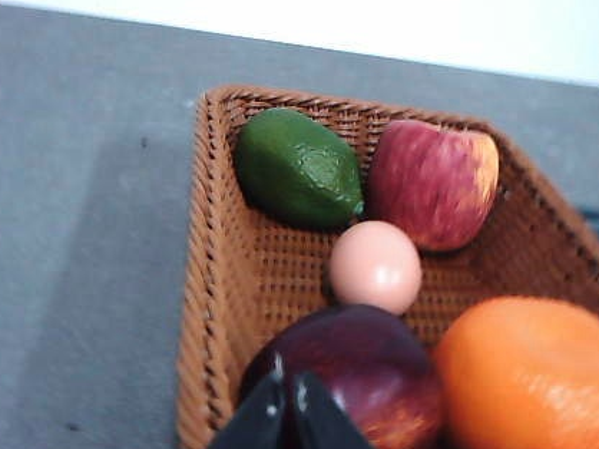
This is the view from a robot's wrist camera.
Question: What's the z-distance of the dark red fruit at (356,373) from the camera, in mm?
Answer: around 203 millimetres

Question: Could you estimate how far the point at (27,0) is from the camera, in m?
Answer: around 0.661 metres

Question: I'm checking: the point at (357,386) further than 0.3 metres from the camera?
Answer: no

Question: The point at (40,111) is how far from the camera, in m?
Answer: around 0.469 metres

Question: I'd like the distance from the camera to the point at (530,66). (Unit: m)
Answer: around 0.763 metres

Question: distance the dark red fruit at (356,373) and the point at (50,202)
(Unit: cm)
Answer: around 24.2 centimetres

